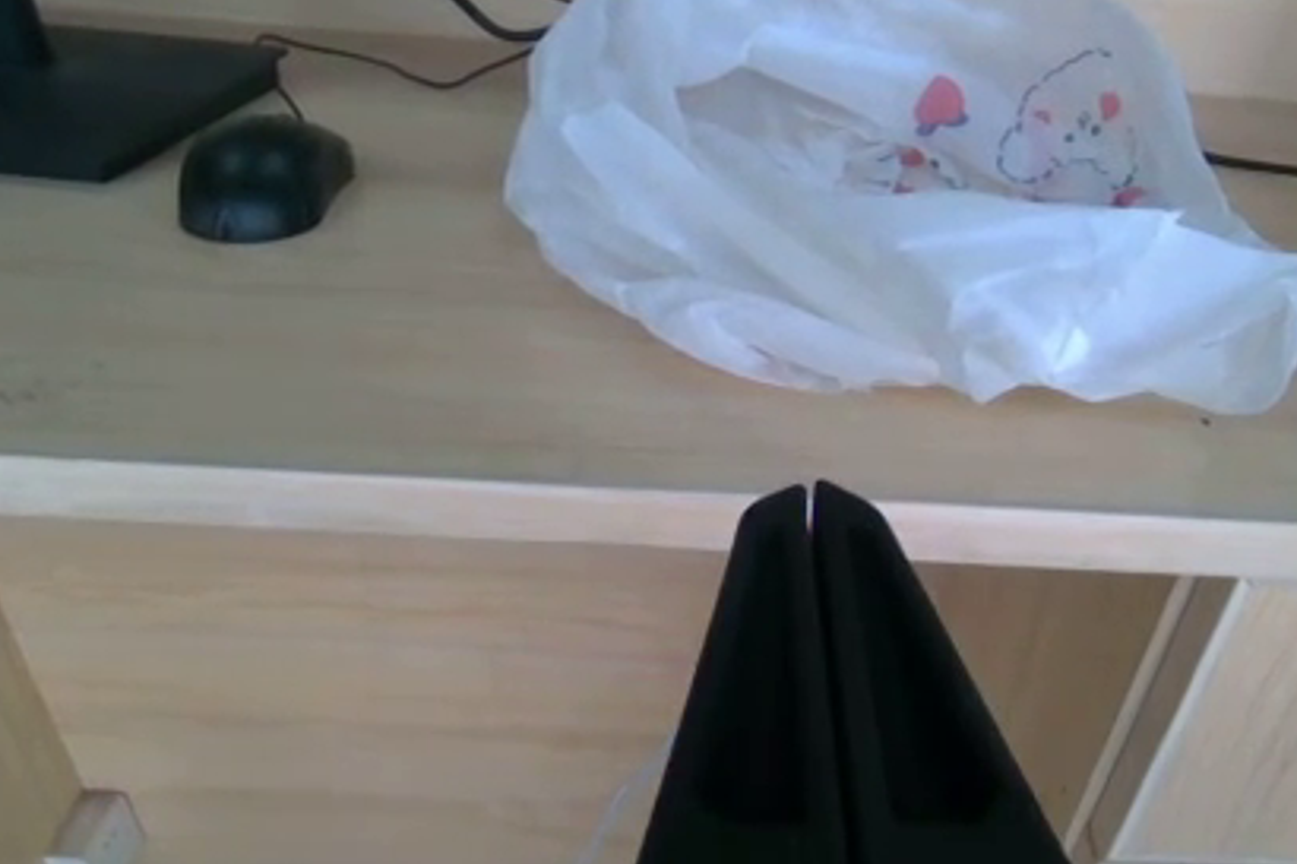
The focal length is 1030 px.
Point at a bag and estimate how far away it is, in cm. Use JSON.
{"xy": [944, 115], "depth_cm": 47.0}
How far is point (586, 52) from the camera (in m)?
0.339
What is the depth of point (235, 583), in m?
0.864
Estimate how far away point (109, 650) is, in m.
0.912
